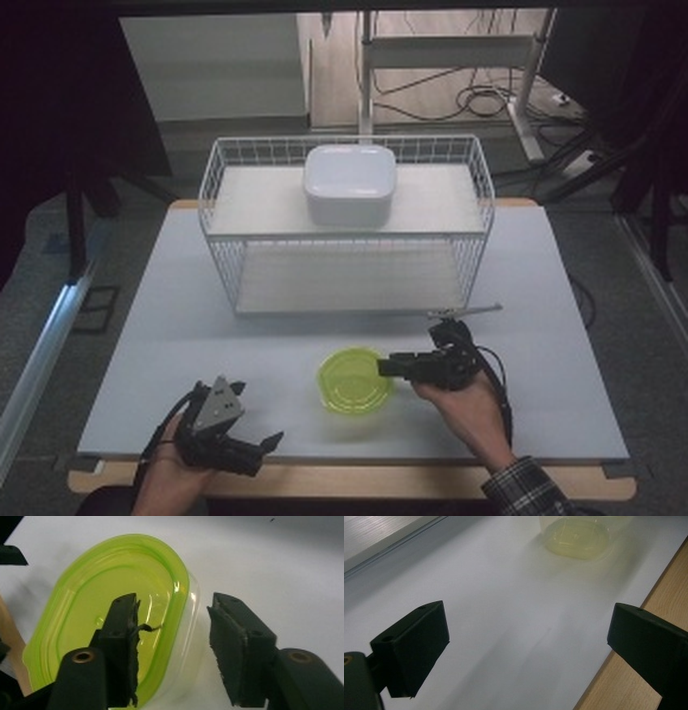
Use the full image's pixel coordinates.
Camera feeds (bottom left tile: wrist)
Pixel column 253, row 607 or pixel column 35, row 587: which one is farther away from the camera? pixel column 35, row 587
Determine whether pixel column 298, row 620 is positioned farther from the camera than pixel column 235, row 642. Yes.
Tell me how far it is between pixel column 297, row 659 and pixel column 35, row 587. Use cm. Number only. 31.5
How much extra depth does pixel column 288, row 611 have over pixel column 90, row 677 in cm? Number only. 8.7
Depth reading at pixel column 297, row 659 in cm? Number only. 7.1
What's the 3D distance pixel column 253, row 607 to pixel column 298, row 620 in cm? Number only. 2.6
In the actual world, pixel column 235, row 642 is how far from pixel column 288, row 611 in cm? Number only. 8.5
